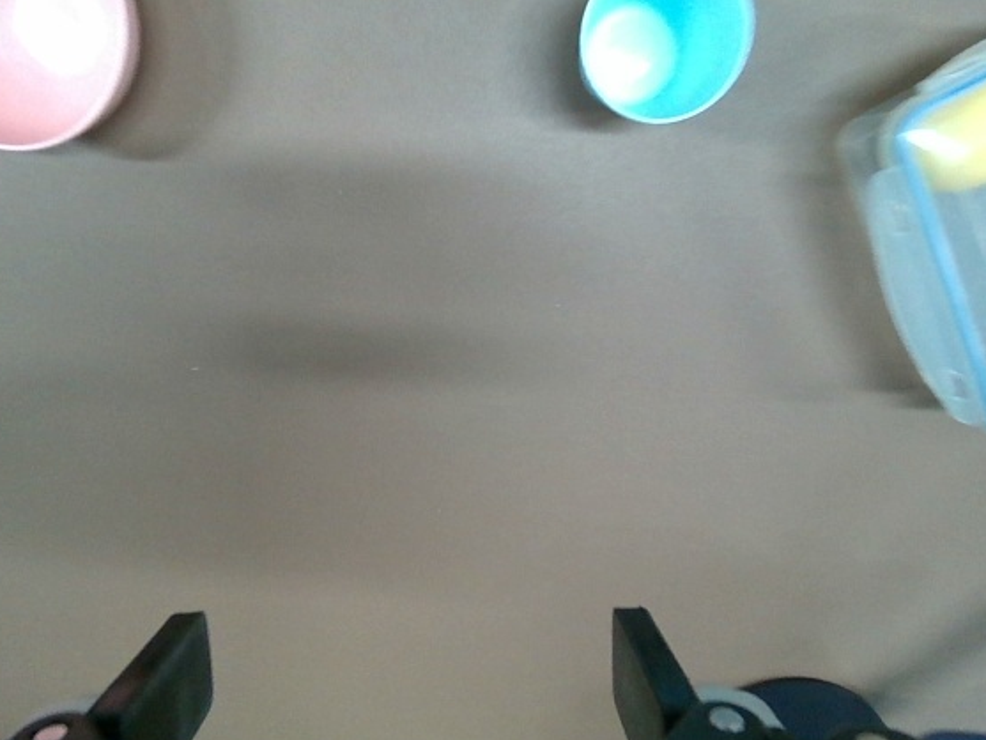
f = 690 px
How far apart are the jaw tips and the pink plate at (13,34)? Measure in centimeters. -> 41.4 centimetres.
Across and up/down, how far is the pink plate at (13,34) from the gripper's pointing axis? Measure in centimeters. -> Left by 24.1 centimetres, up by 22.3 centimetres.
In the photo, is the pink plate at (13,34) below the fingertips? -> No.
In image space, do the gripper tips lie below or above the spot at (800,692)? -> Above.
